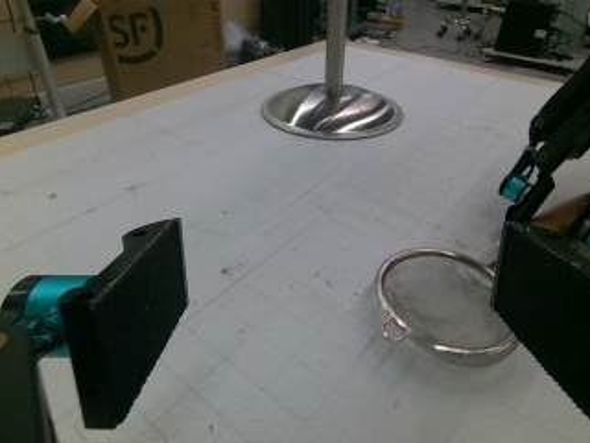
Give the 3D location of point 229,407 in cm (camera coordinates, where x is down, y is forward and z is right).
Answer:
(7.7, 16.5, -2.7)

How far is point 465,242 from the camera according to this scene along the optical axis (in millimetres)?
253

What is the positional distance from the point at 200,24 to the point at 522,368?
1908 mm

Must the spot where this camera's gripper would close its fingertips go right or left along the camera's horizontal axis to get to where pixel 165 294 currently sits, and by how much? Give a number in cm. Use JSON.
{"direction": "left", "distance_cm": 4.2}

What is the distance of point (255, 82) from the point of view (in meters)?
0.496

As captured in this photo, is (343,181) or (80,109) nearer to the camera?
(343,181)

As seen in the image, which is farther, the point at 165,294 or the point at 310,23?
the point at 310,23

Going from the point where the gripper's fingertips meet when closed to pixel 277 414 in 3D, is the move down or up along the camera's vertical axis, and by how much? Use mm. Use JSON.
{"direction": "down", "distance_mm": 71}

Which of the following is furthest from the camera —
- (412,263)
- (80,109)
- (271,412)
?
(80,109)

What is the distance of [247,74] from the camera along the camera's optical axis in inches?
20.37

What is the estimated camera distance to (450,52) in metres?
3.112

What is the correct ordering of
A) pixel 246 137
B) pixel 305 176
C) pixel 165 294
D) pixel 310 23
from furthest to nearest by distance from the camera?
pixel 310 23
pixel 246 137
pixel 305 176
pixel 165 294

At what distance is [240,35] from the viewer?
2386mm

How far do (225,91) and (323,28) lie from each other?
3.488 metres

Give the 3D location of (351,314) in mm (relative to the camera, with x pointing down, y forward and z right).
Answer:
(48, 205, 29)

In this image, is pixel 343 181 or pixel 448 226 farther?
pixel 343 181

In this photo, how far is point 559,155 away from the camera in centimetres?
23.0

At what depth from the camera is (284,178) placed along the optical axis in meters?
0.314

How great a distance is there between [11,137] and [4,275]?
0.201 metres

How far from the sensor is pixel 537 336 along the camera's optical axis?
0.270ft

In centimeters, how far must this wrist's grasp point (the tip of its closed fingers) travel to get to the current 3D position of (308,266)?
12.2

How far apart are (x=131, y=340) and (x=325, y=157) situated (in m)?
0.279

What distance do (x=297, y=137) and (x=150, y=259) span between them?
29.8 cm

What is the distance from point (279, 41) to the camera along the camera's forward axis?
300.8 centimetres

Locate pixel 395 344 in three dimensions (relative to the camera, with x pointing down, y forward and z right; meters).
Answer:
(0.059, 0.191, 0.048)

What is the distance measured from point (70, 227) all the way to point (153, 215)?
0.169 ft

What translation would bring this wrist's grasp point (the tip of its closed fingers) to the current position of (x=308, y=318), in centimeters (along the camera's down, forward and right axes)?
(4.2, 9.0, -0.4)
